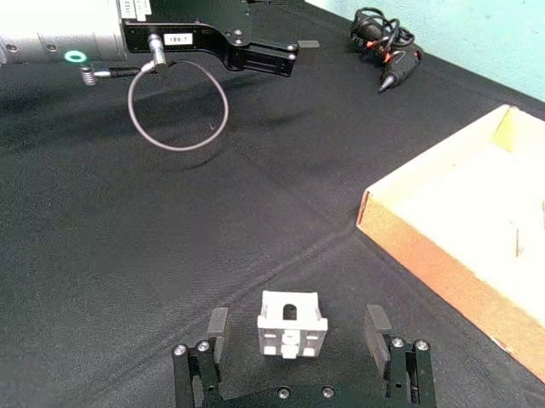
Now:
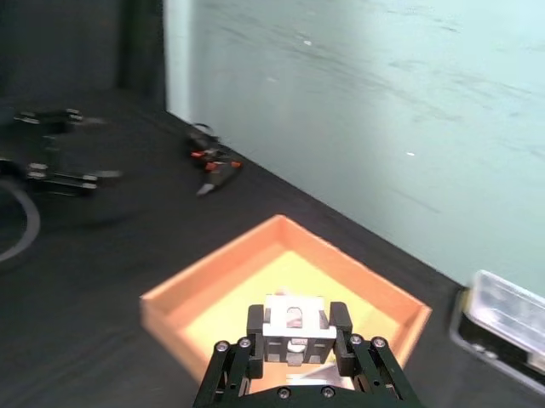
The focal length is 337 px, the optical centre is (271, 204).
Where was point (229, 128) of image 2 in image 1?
hidden
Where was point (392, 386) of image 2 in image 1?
on the gripper
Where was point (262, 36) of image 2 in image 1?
out of view
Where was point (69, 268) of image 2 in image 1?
[259, 162]
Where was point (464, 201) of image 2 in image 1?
out of view
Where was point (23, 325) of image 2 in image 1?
[231, 215]
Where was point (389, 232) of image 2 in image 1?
out of view
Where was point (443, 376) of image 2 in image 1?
out of view
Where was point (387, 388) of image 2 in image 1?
on the gripper
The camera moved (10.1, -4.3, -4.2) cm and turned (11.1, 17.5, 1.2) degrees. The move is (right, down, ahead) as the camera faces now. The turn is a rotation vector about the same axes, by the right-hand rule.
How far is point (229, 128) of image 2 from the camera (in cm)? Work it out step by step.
Same point in image 1: hidden, so can't triangulate
Depth ≈ 103.4 cm
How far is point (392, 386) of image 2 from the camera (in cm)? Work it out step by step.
Same point in image 1: it moves with the camera, so can't triangulate
Depth ≈ 12.1 cm
